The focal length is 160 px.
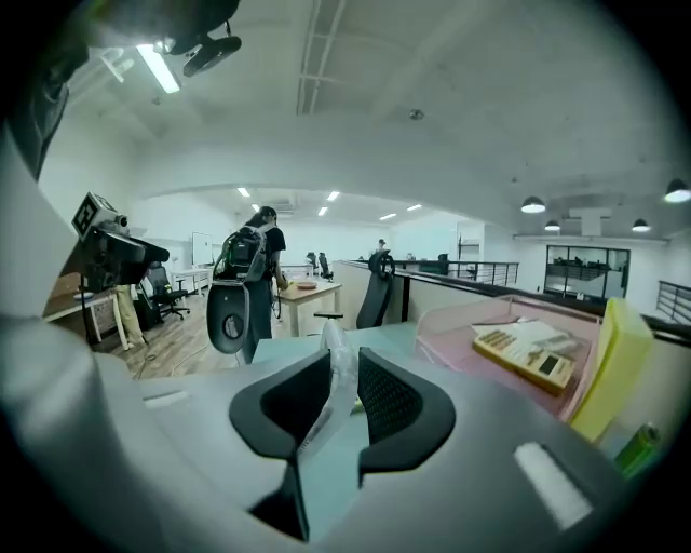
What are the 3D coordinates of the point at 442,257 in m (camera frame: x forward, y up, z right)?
(3.580, 0.327, 2.279)

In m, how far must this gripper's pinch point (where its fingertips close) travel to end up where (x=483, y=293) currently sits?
0.660

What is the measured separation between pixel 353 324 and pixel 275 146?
2705mm

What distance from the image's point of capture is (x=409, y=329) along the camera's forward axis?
76.7 centimetres

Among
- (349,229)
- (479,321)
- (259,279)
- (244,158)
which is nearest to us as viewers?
(479,321)

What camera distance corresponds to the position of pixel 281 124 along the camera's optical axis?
6.218 feet

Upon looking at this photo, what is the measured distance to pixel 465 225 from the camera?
4.638 meters

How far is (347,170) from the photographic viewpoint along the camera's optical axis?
7.582ft

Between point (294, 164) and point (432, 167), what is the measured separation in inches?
99.24

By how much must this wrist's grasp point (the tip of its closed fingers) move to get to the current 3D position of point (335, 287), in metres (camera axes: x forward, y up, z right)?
(1.716, -0.134, -0.126)

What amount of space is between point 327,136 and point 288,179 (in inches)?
37.16

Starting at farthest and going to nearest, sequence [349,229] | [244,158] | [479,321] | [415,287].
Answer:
1. [349,229]
2. [244,158]
3. [415,287]
4. [479,321]

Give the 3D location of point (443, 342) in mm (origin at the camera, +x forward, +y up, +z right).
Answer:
(227, -115, 154)

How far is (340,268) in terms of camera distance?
7.386 feet

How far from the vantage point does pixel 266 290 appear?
109.7cm

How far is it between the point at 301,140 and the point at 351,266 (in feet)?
6.771

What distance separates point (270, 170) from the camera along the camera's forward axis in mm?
2014

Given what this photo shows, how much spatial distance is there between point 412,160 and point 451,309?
3220mm

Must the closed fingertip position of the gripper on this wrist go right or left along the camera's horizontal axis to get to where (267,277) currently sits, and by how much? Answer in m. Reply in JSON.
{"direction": "left", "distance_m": 0.568}

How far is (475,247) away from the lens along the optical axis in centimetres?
442.1

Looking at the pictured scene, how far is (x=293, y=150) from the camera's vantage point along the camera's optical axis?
203.8cm

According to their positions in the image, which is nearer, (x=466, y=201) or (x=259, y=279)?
(x=259, y=279)

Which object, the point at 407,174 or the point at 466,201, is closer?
the point at 407,174

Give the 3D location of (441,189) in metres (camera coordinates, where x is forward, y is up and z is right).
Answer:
(2.816, 1.645, 1.891)

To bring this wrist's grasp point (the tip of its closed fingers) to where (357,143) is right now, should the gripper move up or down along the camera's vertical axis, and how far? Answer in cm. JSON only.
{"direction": "up", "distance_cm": 212.7}

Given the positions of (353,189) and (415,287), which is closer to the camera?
(415,287)

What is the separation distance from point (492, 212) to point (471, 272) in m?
1.856
